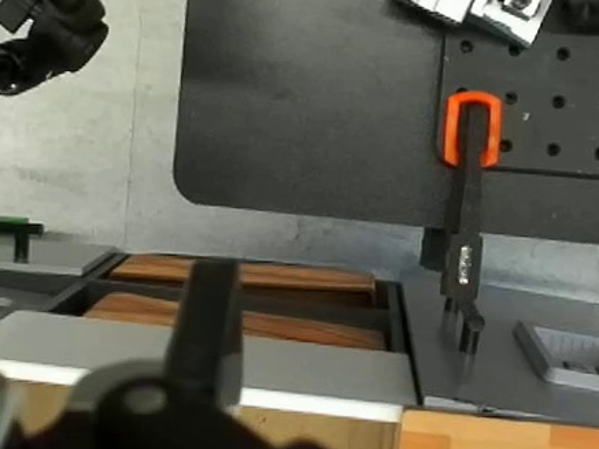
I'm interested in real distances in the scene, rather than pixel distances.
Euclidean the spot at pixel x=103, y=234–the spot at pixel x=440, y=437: 0.922m
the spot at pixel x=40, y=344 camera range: 0.851m
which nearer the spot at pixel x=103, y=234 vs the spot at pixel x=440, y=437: The spot at pixel x=440, y=437
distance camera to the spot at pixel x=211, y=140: 0.612m
